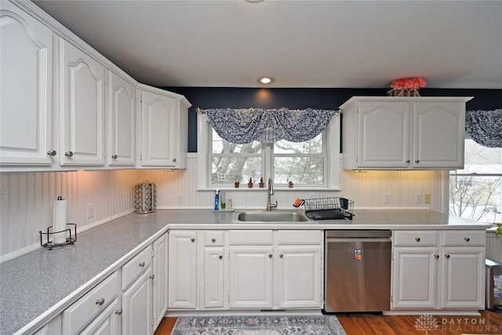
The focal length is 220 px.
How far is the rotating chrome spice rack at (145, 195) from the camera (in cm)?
242.6
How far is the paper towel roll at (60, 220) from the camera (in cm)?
144.3
